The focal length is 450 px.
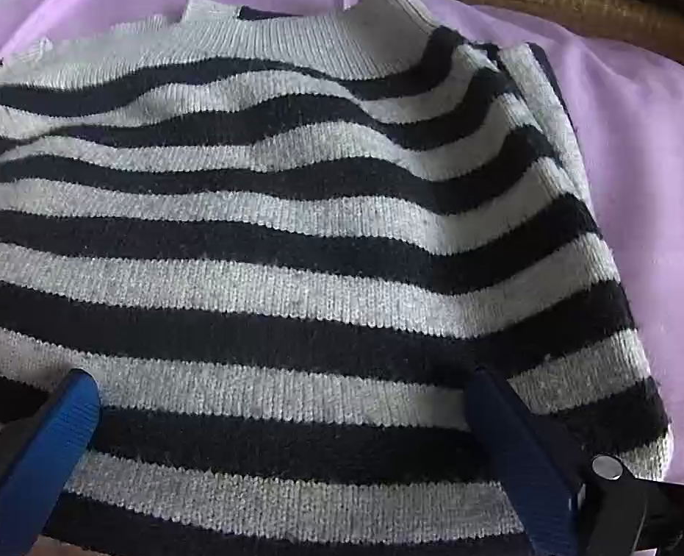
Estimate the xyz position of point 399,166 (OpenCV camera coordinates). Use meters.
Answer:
(0.019, -0.036, 0.146)

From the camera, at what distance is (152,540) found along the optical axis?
3.25 inches

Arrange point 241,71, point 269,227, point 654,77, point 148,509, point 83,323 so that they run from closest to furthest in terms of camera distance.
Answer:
point 148,509, point 83,323, point 269,227, point 241,71, point 654,77

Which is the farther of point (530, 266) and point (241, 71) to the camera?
point (241, 71)

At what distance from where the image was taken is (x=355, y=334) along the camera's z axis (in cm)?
11.8

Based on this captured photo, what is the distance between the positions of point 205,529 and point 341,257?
81 mm

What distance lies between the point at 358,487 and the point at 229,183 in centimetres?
9.9

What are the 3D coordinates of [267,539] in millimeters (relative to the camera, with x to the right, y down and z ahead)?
(-15, 59, 88)

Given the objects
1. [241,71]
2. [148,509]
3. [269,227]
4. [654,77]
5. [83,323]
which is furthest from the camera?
[654,77]

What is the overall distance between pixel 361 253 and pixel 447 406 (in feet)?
0.162

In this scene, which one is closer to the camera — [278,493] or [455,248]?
[278,493]

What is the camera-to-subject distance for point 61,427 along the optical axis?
83 mm

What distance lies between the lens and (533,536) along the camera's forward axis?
0.248ft

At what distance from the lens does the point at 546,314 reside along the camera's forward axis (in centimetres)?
11.6

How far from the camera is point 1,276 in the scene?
0.110 metres

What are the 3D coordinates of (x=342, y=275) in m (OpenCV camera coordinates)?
(0.000, -0.001, 0.126)

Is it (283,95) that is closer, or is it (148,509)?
(148,509)

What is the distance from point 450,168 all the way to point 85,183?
127mm

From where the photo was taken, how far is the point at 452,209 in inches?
5.59

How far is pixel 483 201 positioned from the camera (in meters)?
0.140

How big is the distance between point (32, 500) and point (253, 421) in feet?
0.180

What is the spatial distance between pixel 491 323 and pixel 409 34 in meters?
0.125

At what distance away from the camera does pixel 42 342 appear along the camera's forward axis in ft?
0.342
